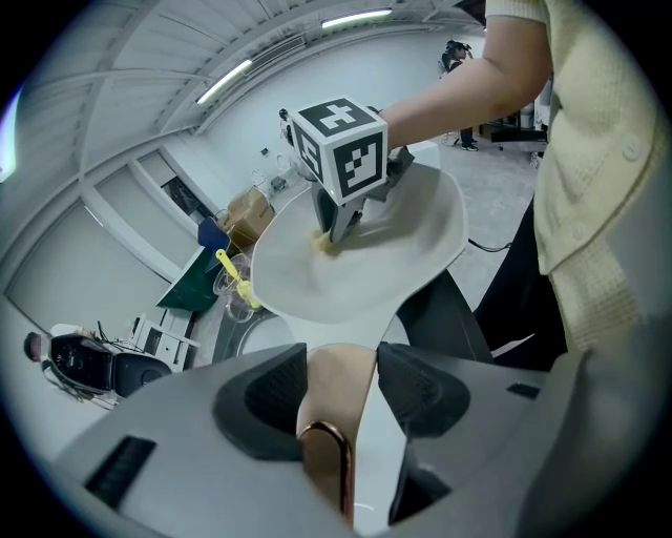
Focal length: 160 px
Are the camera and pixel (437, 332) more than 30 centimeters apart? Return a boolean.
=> False
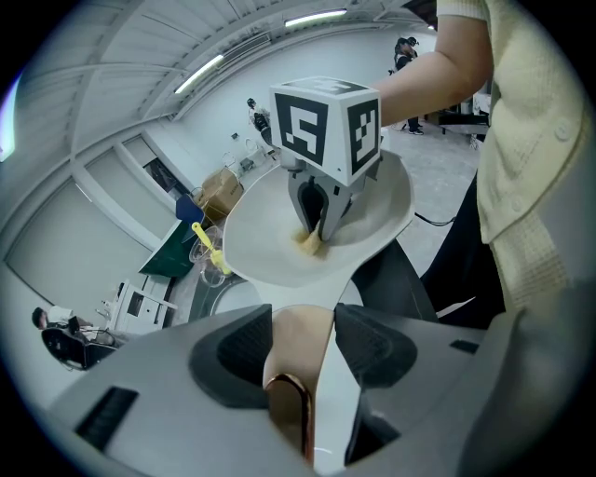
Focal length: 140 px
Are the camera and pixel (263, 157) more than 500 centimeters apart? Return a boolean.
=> False
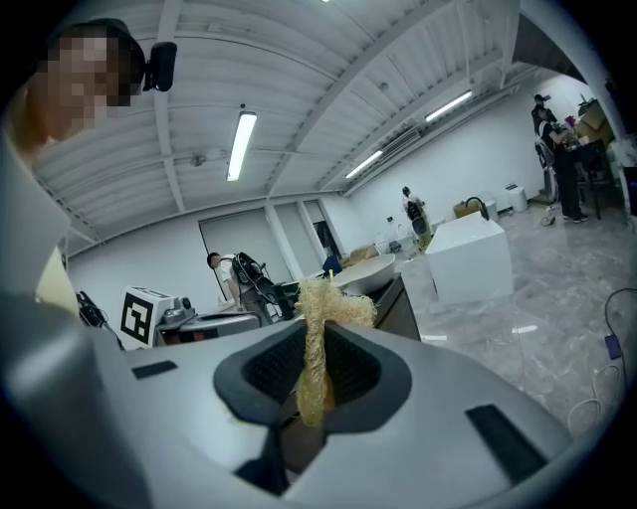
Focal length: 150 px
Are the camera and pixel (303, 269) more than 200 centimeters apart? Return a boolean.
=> True
